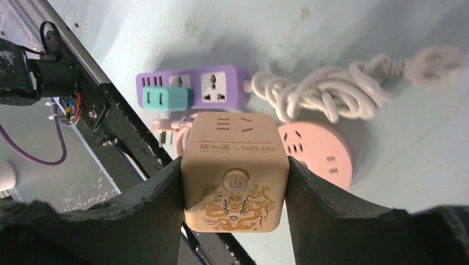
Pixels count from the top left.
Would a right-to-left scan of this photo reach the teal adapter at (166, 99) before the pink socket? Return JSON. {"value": "no"}
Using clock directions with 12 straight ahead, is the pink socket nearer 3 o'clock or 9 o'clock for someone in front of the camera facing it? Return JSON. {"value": "9 o'clock"}
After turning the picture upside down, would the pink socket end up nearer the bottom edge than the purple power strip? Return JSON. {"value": "no"}
